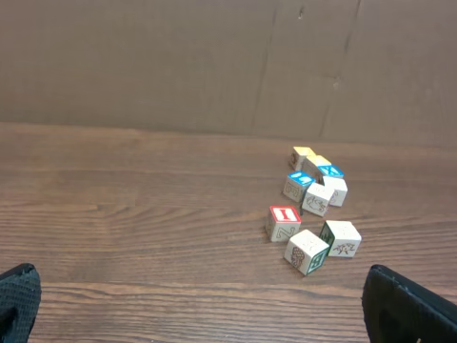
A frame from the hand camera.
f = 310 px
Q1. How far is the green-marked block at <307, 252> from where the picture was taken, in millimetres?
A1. 311 mm.

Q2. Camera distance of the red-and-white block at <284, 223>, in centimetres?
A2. 34.8 cm.

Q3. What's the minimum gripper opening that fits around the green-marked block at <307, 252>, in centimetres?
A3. 4.3 cm.

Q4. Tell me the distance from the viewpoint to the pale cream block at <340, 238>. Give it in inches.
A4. 13.1 in.

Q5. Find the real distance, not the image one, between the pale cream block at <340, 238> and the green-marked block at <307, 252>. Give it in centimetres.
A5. 5.1 cm.

